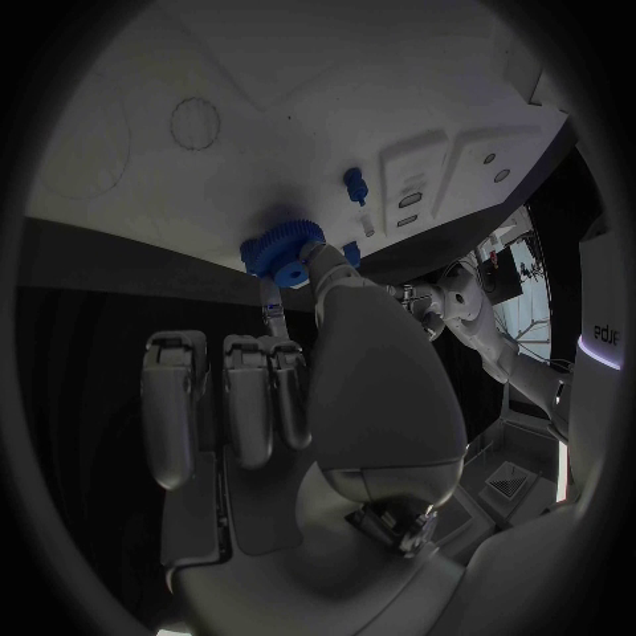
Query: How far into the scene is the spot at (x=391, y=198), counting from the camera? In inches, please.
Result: 5.2 in
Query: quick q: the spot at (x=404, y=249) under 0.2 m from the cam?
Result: No
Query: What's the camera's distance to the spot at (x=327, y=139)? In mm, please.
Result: 82 mm
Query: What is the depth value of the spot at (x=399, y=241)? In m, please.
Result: 0.251 m
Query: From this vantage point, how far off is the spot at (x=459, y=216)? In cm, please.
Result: 19.6 cm
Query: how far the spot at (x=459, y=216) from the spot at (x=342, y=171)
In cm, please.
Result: 21.9 cm
